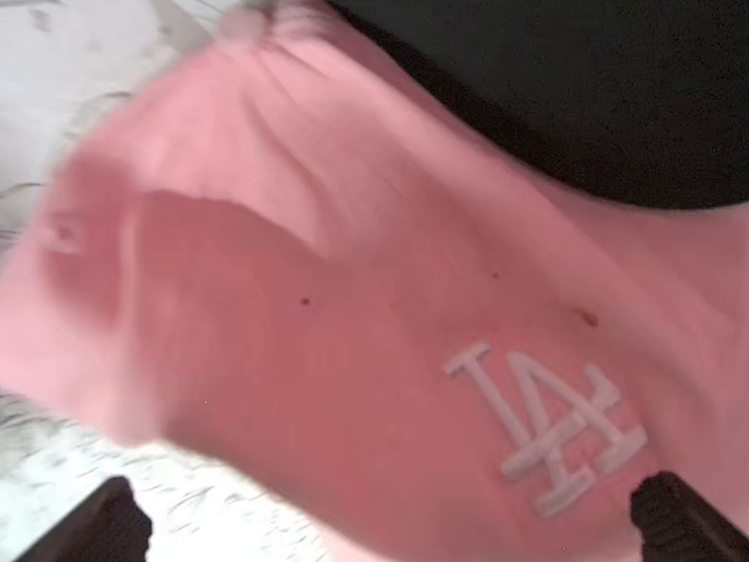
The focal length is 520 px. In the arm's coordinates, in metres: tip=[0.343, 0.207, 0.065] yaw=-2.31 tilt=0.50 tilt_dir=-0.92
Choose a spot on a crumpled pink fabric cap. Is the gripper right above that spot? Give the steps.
Crumpled pink fabric cap: at (342, 319)
Spot straight below the gripper: (383, 465)
Gap right in the image ≈ -0.009 m
Gap up in the image ≈ 0.027 m
Image right, in the arm's axes = (cos(yaw), sin(yaw)) = (cos(-2.31), sin(-2.31)) = (-0.674, -0.739)
Image up, in the arm's axes = (-sin(yaw), cos(yaw)) = (0.739, -0.674)
Move = gap right × image right + gap up × image up = -0.009 × (-0.674, -0.739) + 0.027 × (0.739, -0.674) = (0.026, -0.012) m
Target = tip + move = (0.343, 0.207) + (0.026, -0.012) = (0.369, 0.195) m
Distance to move = √(0.026² + (-0.012)²) = 0.029 m
Lined up (within 0.02 m)? 0.029 ≥ 0.02, so no
